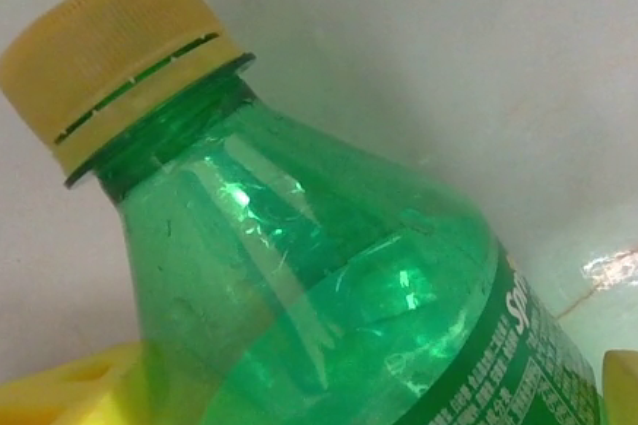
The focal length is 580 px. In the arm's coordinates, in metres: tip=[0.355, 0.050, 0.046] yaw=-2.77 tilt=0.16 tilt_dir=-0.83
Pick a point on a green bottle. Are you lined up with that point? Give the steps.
Green bottle: at (354, 305)
Where the gripper would land: (395, 282)
Gap right in the picture ≈ -0.003 m
Gap up in the picture ≈ 0.026 m, ignoring height (the point only appears below the landing spot because of the viewpoint)
Picture right, in the arm's axes = (cos(yaw), sin(yaw)) = (cos(-2.77), sin(-2.77)) = (-0.932, -0.363)
Picture up, in the arm's axes = (-sin(yaw), cos(yaw)) = (0.363, -0.932)
Move = gap right × picture right + gap up × picture up = -0.003 × (-0.932, -0.363) + 0.026 × (0.363, -0.932) = (0.012, -0.023) m
Goal = tip + move = (0.355, 0.050) + (0.012, -0.023) = (0.367, 0.027) m
Distance to move = √(0.012² + (-0.023)²) = 0.026 m
Lined up (within 0.02 m)? 0.026 ≥ 0.02, so no
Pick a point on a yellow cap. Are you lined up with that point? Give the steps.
Yellow cap: at (113, 54)
Where the gripper would land: (395, 282)
Gap right in the picture ≈ -0.033 m
Gap up in the picture ≈ 0.053 m
Picture right, in the arm's axes = (cos(yaw), sin(yaw)) = (cos(-2.77), sin(-2.77)) = (-0.932, -0.363)
Picture up, in the arm's axes = (-sin(yaw), cos(yaw)) = (0.363, -0.932)
Move = gap right × picture right + gap up × picture up = -0.033 × (-0.932, -0.363) + 0.053 × (0.363, -0.932) = (0.050, -0.037) m
Goal = tip + move = (0.355, 0.050) + (0.050, -0.037) = (0.405, 0.013) m
Distance to move = √(0.050² + (-0.037)²) = 0.062 m
Lined up (within 0.02 m)? 0.062 ≥ 0.02, so no
